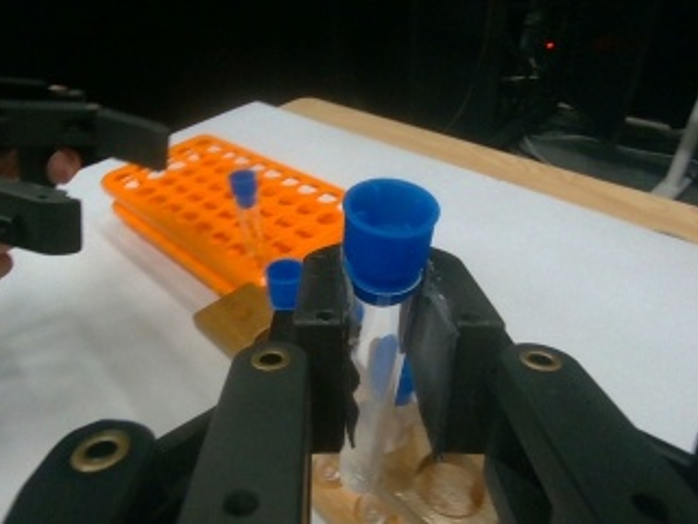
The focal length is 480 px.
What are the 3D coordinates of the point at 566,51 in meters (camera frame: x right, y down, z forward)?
(0.886, -0.863, 1.964)

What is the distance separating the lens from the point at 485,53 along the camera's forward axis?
1499 mm

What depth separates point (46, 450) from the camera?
10.47 inches

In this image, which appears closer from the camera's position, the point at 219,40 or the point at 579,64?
the point at 219,40

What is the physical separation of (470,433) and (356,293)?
3.1cm

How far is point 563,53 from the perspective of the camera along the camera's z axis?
196.7cm

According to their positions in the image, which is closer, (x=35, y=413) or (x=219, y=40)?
(x=35, y=413)

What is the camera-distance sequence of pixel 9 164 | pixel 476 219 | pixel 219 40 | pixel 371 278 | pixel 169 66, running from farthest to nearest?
pixel 219 40 > pixel 169 66 > pixel 476 219 > pixel 9 164 > pixel 371 278

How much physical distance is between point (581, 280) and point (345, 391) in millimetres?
327

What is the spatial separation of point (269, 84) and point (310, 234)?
1355mm

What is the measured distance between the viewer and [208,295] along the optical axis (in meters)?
0.36

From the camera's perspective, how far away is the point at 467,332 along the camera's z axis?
72 mm

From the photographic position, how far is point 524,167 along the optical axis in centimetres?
54.4

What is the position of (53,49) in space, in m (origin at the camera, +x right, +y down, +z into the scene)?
(-0.631, -0.454, 0.980)

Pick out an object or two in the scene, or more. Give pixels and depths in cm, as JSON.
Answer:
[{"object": "tube", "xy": [378, 361], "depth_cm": 8.7}]

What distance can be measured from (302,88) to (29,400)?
1.56 metres

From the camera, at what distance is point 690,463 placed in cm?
5.9

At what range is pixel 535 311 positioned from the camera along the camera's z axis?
0.34m
